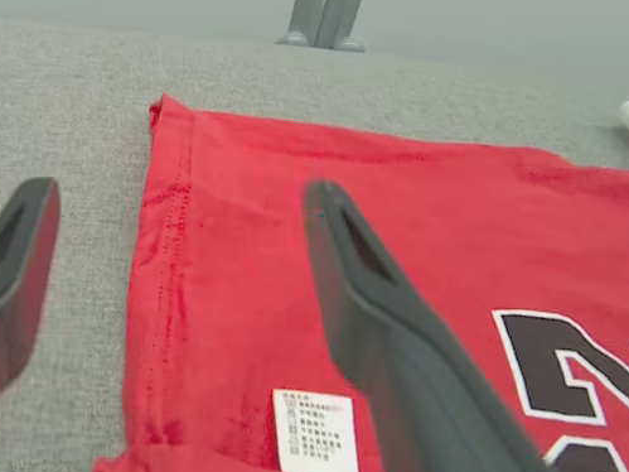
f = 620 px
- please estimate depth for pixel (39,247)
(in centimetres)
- around 8.5 cm
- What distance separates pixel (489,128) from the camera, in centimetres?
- around 37.7 cm
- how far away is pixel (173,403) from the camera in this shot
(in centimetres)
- around 19.2 cm
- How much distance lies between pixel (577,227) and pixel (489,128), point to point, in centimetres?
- around 8.5 cm
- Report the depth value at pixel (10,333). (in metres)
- around 0.076 m
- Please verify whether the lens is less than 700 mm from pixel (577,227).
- yes
